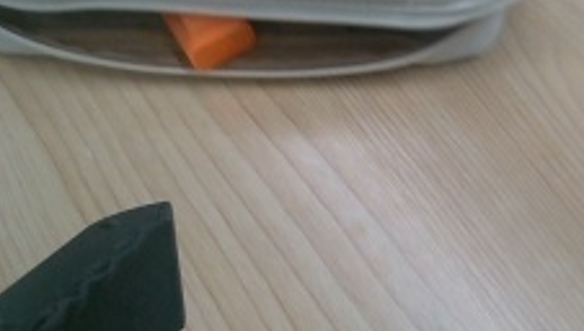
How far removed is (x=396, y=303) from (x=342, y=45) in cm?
9.7

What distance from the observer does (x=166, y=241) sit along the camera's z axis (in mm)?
87

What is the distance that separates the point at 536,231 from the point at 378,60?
0.08 metres

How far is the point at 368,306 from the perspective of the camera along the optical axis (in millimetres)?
164

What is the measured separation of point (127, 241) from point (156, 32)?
155mm

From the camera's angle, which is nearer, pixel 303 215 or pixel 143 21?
pixel 303 215

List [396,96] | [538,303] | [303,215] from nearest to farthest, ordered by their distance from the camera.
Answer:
[538,303], [303,215], [396,96]

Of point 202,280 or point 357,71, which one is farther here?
point 357,71

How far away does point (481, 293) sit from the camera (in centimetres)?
16.1

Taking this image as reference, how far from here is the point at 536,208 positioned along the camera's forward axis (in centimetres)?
17.3

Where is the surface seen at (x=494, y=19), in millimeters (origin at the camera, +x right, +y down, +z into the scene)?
(75, -54, 200)

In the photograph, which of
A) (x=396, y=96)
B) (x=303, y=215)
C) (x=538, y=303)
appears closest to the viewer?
(x=538, y=303)

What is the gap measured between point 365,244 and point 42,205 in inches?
4.13

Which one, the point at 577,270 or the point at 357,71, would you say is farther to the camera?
the point at 357,71

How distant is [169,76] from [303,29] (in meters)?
0.05

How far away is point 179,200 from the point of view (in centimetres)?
19.0

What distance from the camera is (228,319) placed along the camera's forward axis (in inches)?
6.59

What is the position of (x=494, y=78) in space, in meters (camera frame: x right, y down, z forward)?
(0.076, -0.033, 0.202)

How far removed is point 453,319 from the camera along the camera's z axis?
0.16 metres

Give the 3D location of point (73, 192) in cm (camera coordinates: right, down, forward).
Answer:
(-7.0, 0.9, 19.7)

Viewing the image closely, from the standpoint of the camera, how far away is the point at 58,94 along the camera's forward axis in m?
0.22

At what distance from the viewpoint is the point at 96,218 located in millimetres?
190
